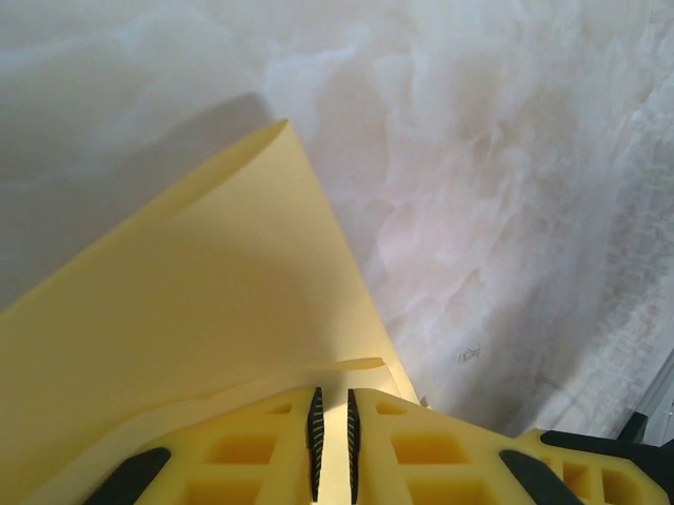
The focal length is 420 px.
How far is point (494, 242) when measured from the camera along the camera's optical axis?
133mm

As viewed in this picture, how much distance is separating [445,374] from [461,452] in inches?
2.73

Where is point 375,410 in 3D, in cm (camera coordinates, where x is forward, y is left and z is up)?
(7.7, -0.8, -2.9)

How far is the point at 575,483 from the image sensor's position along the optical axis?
13.4cm

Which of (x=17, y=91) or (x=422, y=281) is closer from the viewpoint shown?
(x=17, y=91)

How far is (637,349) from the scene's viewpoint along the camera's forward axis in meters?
0.329

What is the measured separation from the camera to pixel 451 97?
10.1 cm

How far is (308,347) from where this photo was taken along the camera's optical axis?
87mm

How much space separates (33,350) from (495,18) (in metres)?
0.122

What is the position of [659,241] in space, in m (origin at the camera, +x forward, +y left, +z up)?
(0.290, -0.233, 0.010)

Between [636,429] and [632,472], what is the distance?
0.335 m

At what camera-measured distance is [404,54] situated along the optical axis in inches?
3.46

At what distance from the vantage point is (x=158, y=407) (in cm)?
6.7

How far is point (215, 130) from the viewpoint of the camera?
65mm

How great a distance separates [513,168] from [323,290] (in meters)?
0.081

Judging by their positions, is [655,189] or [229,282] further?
[655,189]

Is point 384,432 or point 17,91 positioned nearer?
point 17,91

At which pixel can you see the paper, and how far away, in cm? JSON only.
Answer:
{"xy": [212, 317], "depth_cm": 7.0}
